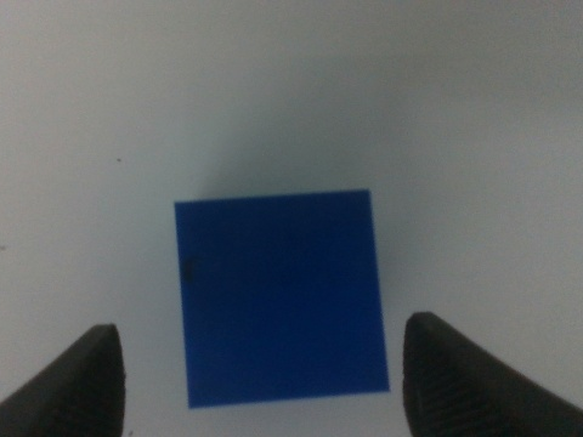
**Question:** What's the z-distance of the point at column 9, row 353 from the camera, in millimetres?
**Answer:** 176 millimetres or so.

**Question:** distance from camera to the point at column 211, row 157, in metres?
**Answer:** 0.186 metres or so.

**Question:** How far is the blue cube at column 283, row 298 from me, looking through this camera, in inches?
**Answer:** Close to 6.0 inches.

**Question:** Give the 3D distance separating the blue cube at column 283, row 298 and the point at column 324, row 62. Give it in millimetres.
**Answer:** Roughly 88 millimetres in a straight line.

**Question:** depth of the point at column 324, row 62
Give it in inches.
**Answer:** Around 7.6 inches.

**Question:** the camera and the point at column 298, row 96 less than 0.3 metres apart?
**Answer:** Yes

